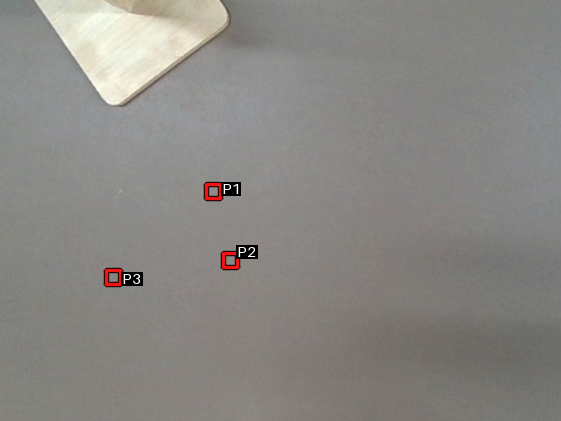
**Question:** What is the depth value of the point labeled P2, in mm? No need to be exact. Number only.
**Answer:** 638

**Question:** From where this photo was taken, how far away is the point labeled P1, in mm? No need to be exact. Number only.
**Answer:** 633

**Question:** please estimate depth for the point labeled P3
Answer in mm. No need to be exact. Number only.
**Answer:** 651

